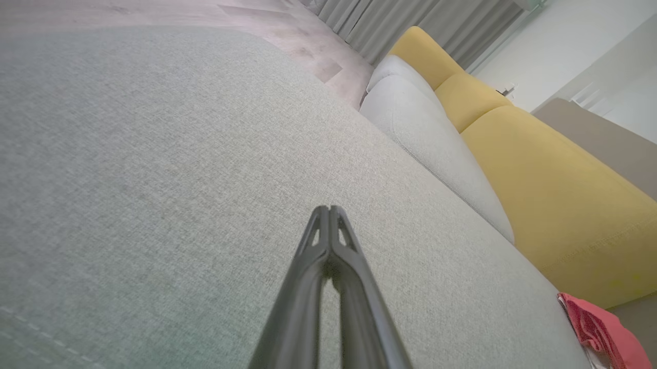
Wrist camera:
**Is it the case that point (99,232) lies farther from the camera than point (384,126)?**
nope

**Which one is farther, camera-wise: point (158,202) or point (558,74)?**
point (558,74)

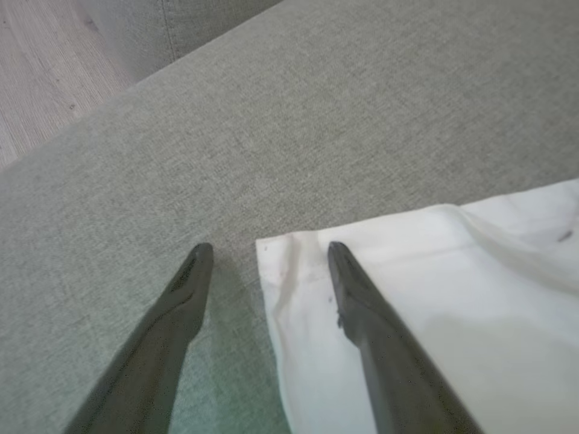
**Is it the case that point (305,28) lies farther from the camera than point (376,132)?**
yep

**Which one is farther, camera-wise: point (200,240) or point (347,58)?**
point (347,58)

